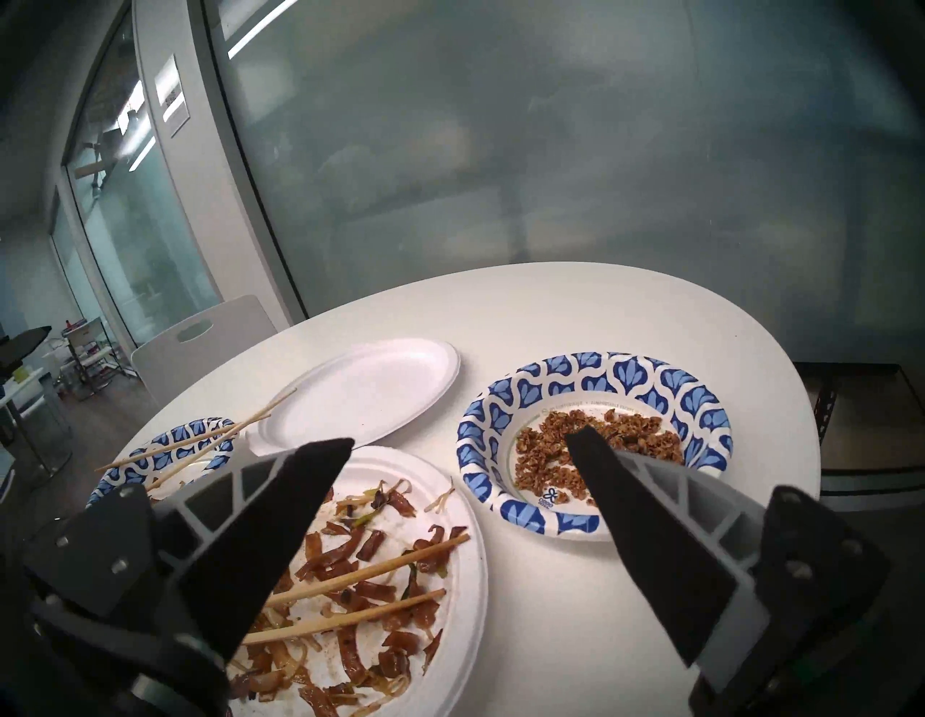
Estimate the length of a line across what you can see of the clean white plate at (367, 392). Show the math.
True size: about 25.2 cm
Opposite edges: (253, 451), (453, 347)
Size in pixels = sqrt((453 - 253)^2 + (451 - 347)^2) = 225 px
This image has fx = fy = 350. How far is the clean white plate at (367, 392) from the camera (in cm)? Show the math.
Distance from the camera = focal length * true size / size in pixels = 350 * 25.2 / 225 = 39.2 cm
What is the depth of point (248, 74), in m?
0.946
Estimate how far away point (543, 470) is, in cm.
24.9
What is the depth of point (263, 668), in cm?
16.0
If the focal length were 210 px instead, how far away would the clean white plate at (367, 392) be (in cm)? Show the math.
Distance from the camera = focal length * true size / size in pixels = 210 * 25.2 / 225 = 23.5 cm
